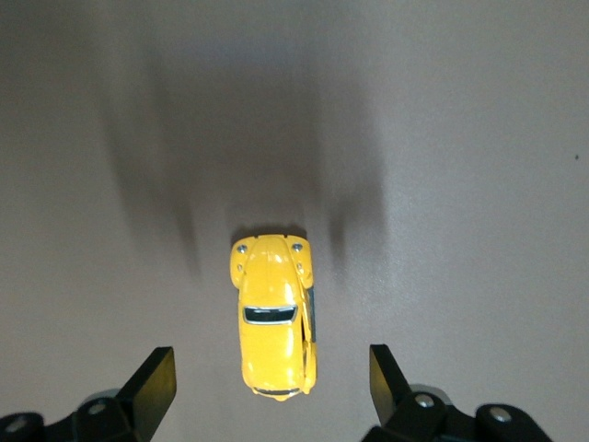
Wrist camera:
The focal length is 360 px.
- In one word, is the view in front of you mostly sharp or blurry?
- Sharp
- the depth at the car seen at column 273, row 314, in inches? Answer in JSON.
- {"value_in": 6.9}
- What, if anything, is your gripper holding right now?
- My gripper is open and isn't holding anything.
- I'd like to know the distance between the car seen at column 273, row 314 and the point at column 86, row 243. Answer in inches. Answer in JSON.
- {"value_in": 5.0}
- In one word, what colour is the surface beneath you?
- Grey
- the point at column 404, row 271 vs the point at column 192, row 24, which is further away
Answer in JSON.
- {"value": "point at column 404, row 271"}
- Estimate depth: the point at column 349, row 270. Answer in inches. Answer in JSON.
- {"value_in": 8.3}
